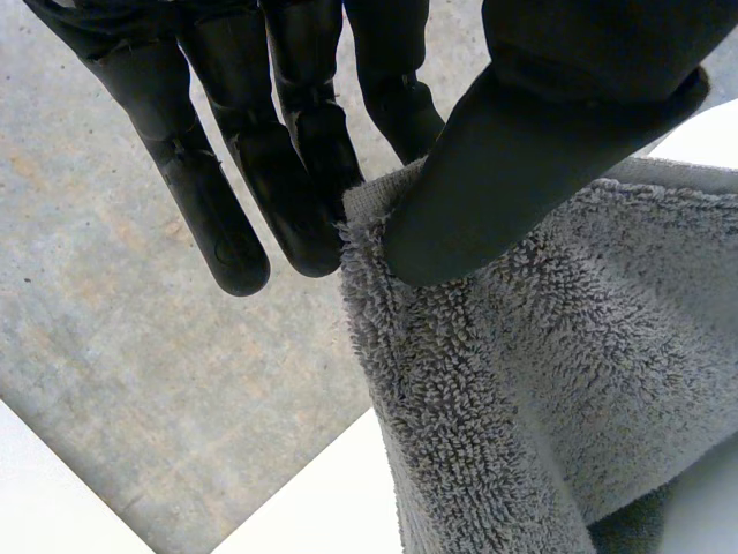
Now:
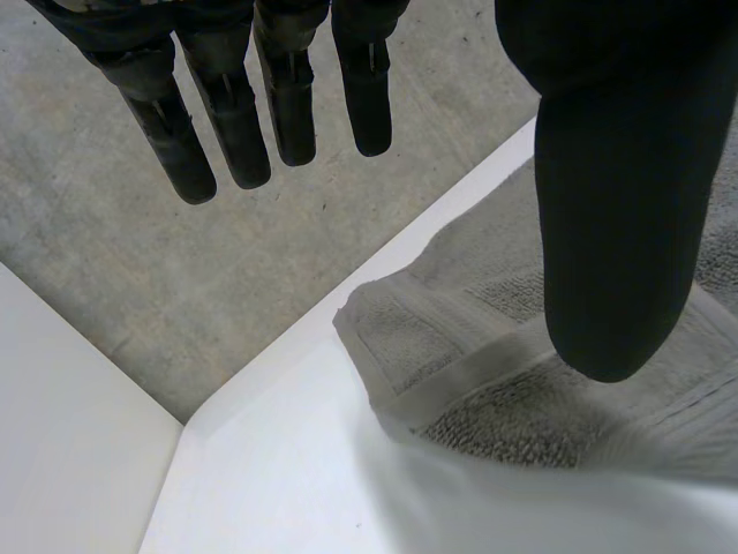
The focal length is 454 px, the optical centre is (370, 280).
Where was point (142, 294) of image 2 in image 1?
[156, 453]
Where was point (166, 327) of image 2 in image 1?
[176, 482]
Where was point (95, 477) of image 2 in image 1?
out of view
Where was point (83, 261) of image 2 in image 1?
[105, 423]
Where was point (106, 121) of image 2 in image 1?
[138, 300]
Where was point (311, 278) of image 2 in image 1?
[313, 432]
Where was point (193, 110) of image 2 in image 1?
[214, 288]
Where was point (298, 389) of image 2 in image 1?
out of view
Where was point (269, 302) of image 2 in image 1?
[273, 456]
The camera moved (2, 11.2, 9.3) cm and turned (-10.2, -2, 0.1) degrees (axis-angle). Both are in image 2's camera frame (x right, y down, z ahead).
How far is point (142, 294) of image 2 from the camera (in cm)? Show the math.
Match in image 1: (156, 453)
Lens distortion: small
With the camera's turn undone = (156, 453) rotated by (10.2, 2, -0.1) degrees = (185, 364)
Shift in y = 364 - 294 = 70 px
Pixels from centre = 364 - 280 = 84 px
Depth = (focal length * move down - pixels from centre * move ahead) / shift = (454 * 11.2 - 84 * 9.3) / 70 = (5084.8 - 781.2) / 70 = 4303.6 / 70 = 61.5 cm
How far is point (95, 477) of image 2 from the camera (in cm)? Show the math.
Match in image 1: out of view, so can't triangulate
Estimated depth: about 43.5 cm
